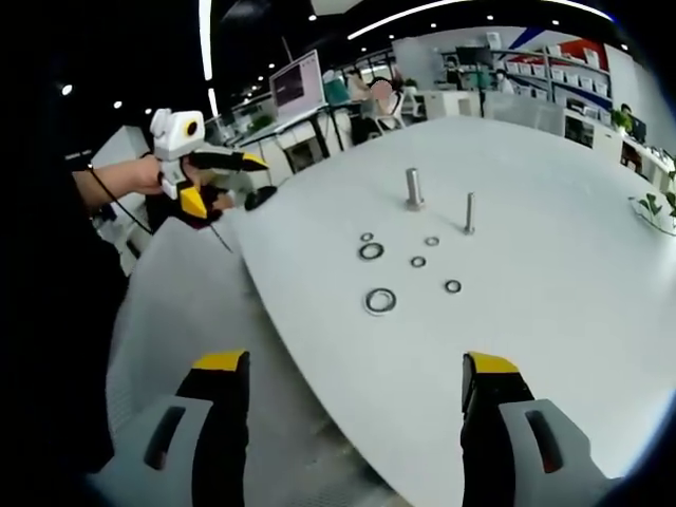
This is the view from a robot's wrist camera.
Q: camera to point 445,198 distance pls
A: It's 14in away.
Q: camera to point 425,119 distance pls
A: It's 116in away.
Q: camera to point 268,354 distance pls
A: It's 9in away.
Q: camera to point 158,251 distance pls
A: It's 10in away.
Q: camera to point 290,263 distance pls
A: It's 13in away.
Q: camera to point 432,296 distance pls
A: It's 9in away.
